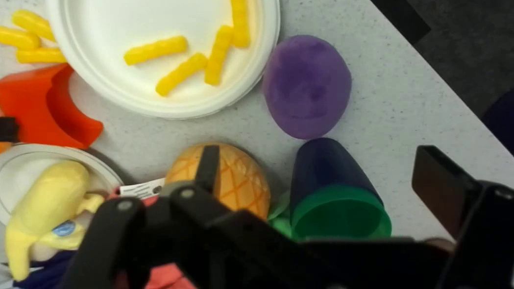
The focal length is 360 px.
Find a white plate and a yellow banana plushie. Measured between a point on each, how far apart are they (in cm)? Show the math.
White plate: at (164, 0), depth ≈ 28.1 cm
Yellow banana plushie: at (47, 196), depth ≈ 32.3 cm
Offset across the image ≈ 19.9 cm
Depth offset = 32.3 − 28.1 = 4.2 cm
Distance = √(offset across the image² + depth offset²) = √(19.9² + 4.2²) = 20.3 cm
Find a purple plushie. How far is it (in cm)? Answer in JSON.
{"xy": [306, 85], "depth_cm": 26.0}
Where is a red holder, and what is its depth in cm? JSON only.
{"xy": [28, 103], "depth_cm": 30.3}
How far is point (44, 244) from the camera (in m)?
0.34
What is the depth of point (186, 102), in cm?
31.5
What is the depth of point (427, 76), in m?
0.32
